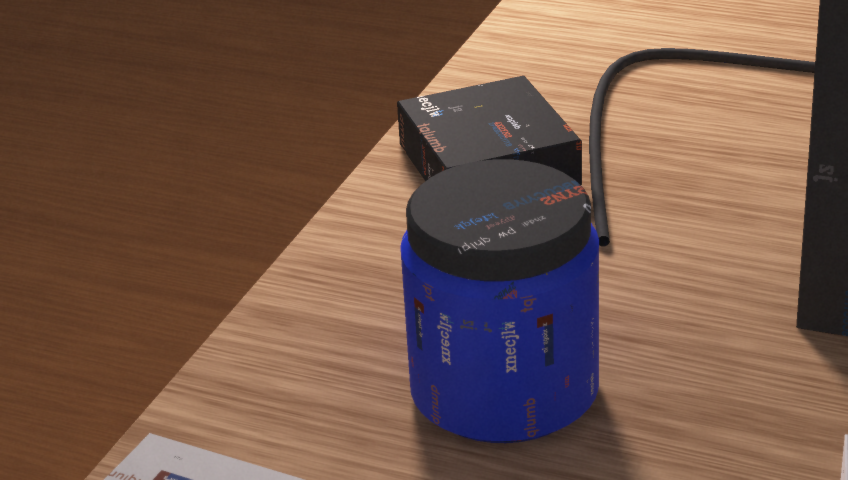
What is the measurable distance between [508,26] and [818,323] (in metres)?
0.363

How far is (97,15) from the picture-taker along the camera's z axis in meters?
3.120

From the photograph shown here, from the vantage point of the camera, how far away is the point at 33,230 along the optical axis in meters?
2.519

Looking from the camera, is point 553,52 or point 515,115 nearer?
point 515,115

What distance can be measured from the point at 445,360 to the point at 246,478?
117mm

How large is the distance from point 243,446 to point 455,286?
0.125m

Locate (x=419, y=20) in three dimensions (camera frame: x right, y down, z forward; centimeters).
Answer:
(-0.8, -37.2, 303.5)

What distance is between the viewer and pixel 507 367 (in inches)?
29.10

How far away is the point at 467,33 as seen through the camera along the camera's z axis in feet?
9.786

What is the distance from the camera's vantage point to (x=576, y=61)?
107.0 centimetres

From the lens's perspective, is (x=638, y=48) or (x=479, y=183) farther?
(x=638, y=48)

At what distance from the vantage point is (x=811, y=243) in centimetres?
80.1

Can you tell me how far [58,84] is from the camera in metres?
2.902

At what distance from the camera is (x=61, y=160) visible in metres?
2.687

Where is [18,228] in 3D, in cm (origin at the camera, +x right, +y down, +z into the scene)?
(-57.2, -1.6, 252.6)

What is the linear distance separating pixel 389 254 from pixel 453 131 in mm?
86

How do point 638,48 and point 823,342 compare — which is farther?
point 638,48
